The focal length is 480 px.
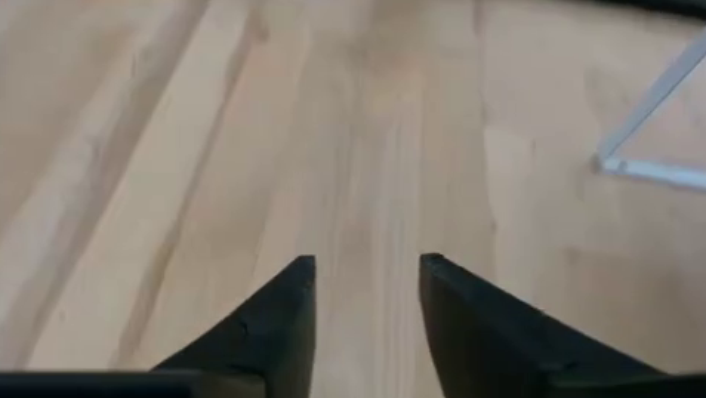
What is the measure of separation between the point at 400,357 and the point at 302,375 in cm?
17.9

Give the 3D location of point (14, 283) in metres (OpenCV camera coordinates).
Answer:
(-0.176, 0.044, 0.235)

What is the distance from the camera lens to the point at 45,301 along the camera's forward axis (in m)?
0.233

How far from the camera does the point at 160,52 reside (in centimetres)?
35.2

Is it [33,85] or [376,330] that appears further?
[33,85]

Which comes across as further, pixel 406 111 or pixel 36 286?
pixel 406 111

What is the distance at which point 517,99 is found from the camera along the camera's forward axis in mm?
385

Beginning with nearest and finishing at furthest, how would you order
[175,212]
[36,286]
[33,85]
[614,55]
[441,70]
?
[36,286] → [175,212] → [33,85] → [441,70] → [614,55]

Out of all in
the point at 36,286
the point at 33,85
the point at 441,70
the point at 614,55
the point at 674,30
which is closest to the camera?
the point at 36,286

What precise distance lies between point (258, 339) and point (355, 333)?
195 millimetres

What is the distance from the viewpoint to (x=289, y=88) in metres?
0.351

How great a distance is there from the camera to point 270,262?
0.879 feet

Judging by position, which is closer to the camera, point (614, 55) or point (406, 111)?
point (406, 111)

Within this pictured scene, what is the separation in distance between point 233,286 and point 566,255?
203mm

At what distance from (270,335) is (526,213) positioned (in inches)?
11.05

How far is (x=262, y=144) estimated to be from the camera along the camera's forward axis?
0.316 meters

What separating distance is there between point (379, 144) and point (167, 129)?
14.4 cm

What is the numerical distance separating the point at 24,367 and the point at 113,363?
0.040m

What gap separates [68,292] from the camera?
0.238 m

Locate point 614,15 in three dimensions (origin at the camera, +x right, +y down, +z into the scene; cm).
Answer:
(25.8, -18.1, 48.3)

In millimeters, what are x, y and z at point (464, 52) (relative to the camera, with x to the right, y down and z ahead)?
(94, -125, 411)

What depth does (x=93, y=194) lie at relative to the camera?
0.273m

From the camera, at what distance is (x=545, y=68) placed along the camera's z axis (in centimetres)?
41.5
